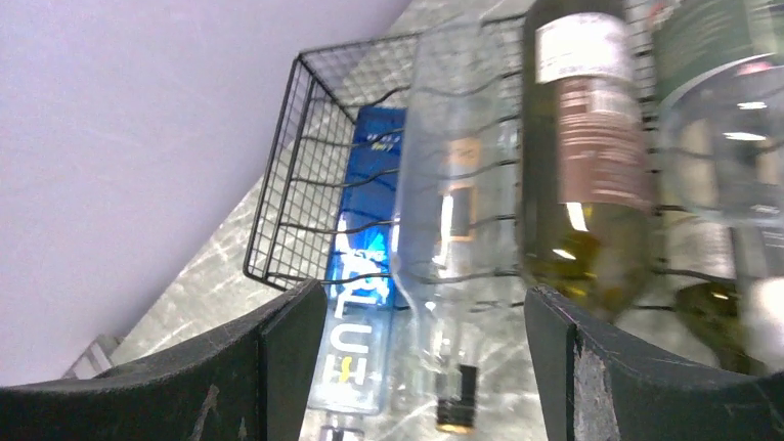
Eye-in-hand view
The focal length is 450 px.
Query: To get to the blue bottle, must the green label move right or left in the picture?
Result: left
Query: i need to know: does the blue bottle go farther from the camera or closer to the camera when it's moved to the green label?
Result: closer
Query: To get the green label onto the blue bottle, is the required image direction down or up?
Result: down
